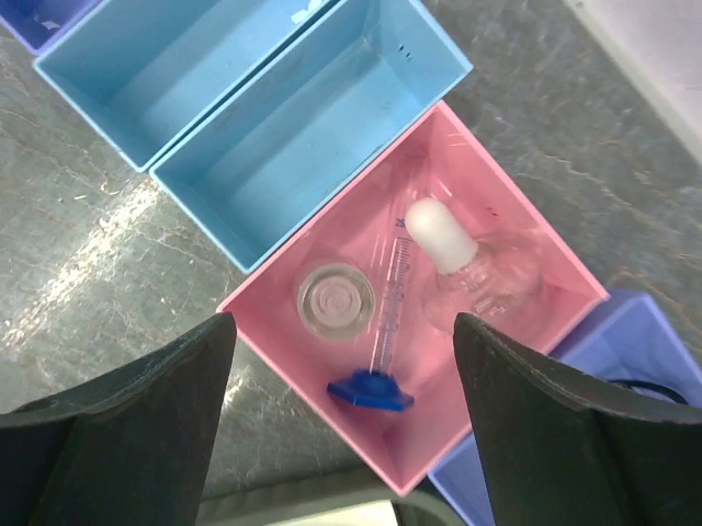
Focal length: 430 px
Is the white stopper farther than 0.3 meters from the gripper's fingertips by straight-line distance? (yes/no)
No.
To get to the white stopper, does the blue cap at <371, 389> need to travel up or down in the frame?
Up.
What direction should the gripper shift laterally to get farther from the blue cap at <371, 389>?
Left.
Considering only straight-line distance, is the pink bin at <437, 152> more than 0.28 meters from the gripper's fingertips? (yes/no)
No.
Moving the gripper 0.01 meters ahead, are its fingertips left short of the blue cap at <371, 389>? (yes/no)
Yes.
